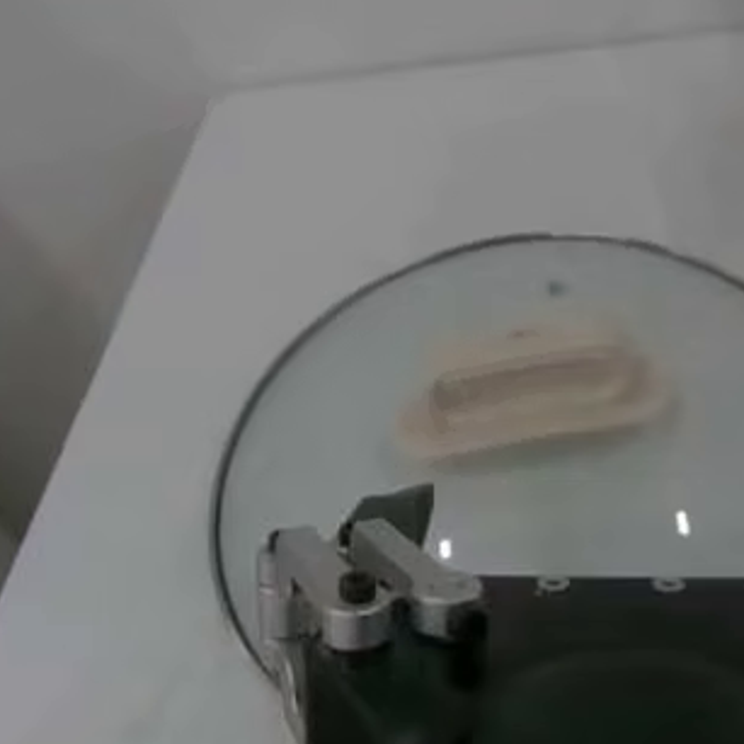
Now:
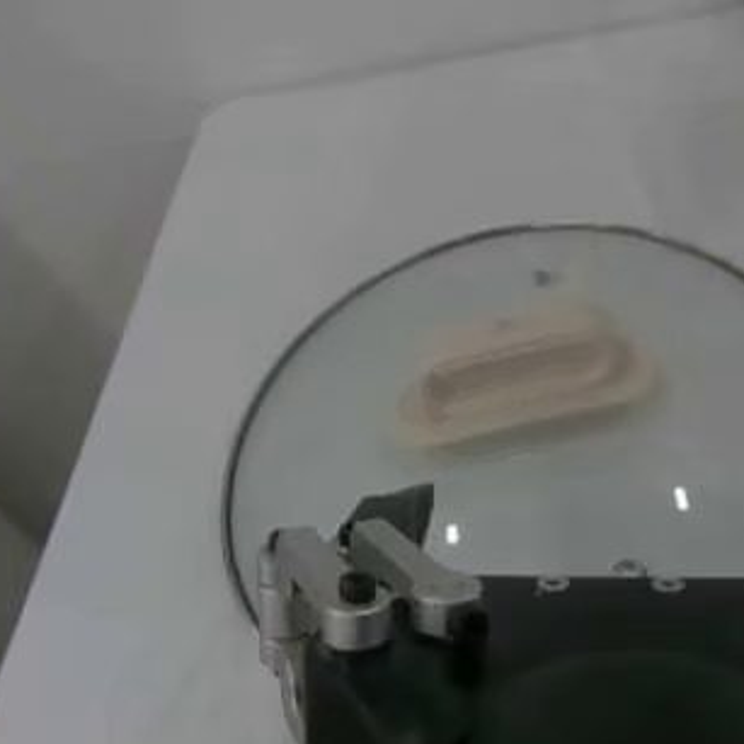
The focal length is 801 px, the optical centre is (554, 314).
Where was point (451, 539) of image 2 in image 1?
[444, 553]
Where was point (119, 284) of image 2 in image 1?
[116, 276]
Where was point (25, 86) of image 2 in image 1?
[32, 68]
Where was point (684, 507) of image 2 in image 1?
[686, 531]
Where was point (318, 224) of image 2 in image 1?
[325, 223]
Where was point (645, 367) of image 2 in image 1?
[660, 386]
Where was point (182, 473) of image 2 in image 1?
[171, 474]
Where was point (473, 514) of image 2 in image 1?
[474, 532]
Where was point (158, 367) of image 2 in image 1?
[152, 361]
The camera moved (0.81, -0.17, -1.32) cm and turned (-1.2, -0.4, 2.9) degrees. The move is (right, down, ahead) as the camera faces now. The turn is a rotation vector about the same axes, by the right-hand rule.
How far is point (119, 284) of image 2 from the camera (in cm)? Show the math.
Same point in image 1: (116, 276)
Lens distortion: small
Without the rotation = (116, 276) rotated by (1.2, 0.4, -2.9) degrees = (121, 281)
Parallax in y = 281 - 284 = -3 px, too small to triangulate
Estimated depth ≈ 71.3 cm
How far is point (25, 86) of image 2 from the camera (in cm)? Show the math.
Same point in image 1: (32, 68)
Lens distortion: too large to triangulate
Estimated depth ≈ 58.6 cm
